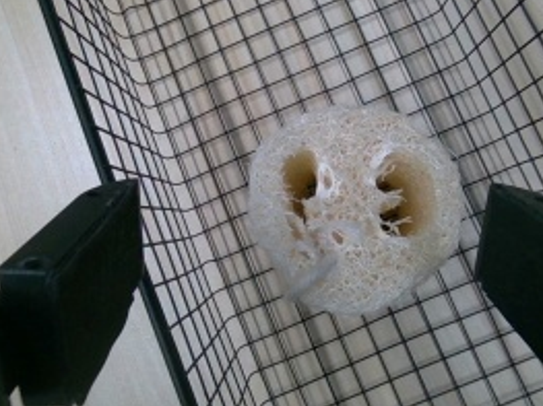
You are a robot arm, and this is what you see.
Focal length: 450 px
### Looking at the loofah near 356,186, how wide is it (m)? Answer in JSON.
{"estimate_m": 0.059}

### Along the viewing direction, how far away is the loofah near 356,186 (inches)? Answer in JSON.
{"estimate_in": 5.1}

